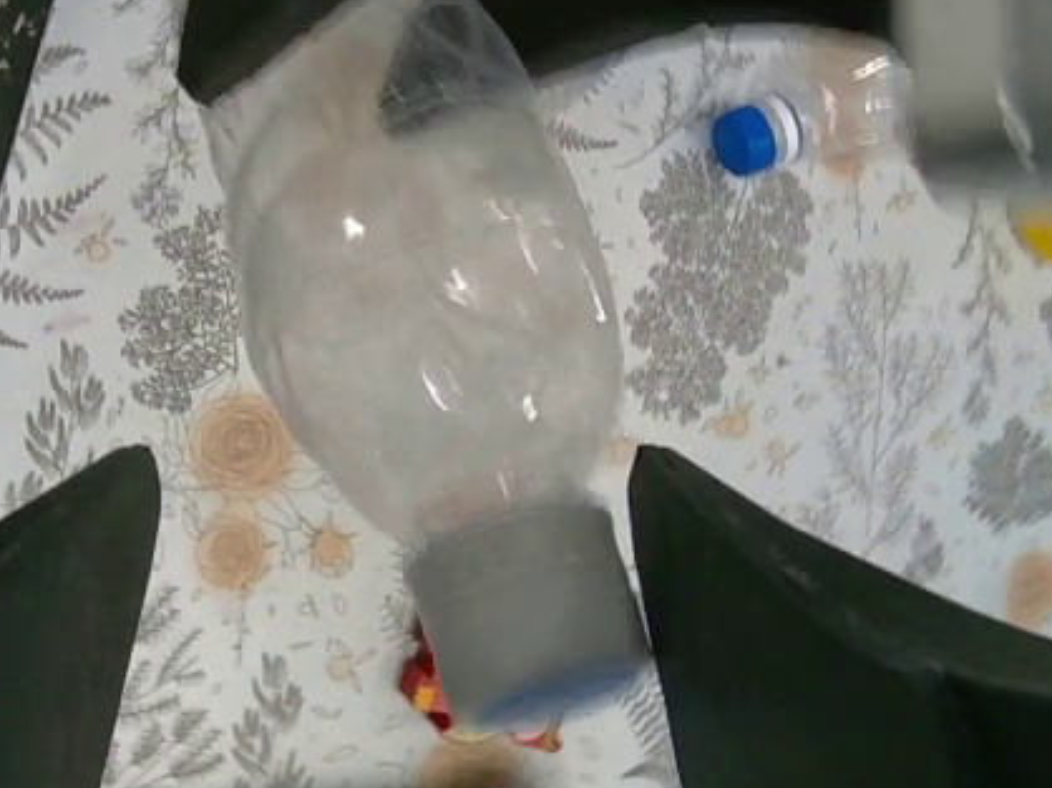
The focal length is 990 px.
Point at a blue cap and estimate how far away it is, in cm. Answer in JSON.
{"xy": [746, 142], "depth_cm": 41.5}
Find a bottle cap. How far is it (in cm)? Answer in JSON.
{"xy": [529, 605], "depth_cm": 12.5}
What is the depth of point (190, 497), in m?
0.38
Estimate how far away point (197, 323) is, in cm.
37.7
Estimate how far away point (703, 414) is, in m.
0.44
